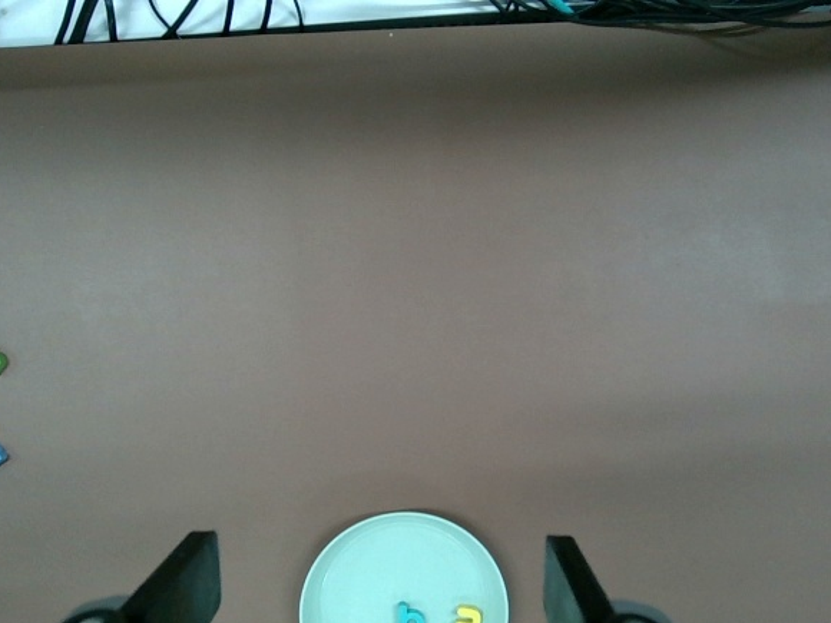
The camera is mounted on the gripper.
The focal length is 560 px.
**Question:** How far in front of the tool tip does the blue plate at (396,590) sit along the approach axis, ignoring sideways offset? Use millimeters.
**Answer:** 356 mm

